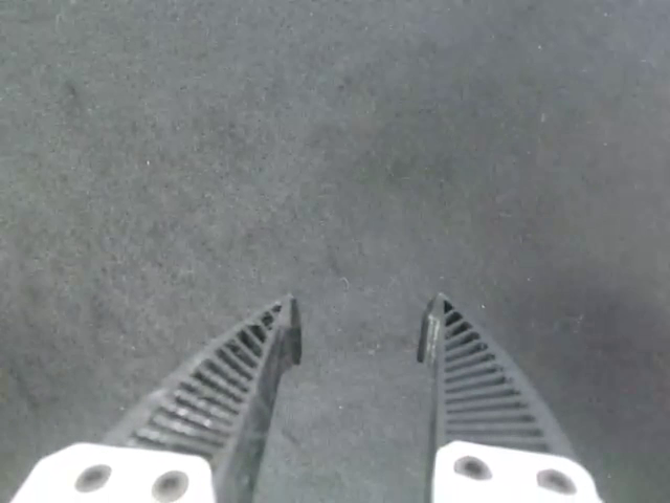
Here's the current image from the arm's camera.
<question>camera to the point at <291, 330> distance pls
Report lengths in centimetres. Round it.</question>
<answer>12 centimetres.</answer>
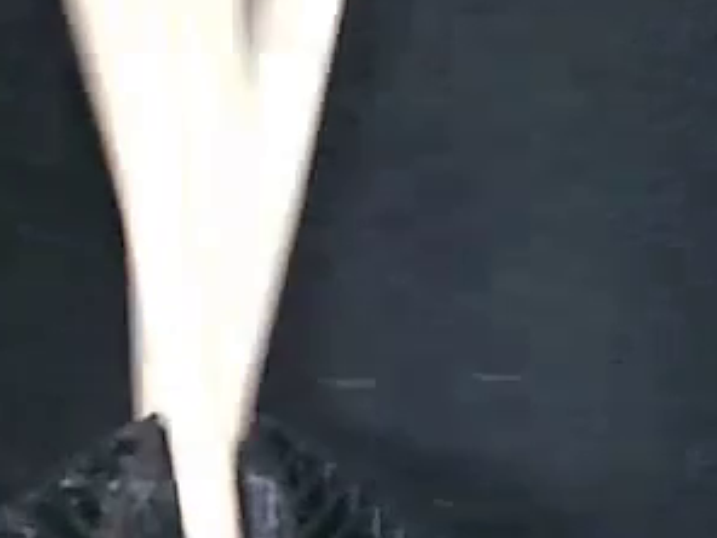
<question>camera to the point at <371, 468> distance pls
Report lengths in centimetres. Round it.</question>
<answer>13 centimetres.</answer>
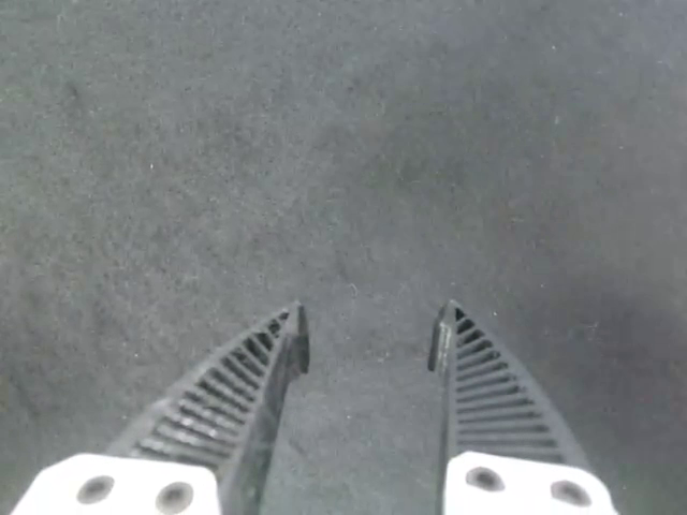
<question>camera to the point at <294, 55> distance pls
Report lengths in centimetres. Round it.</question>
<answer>21 centimetres.</answer>
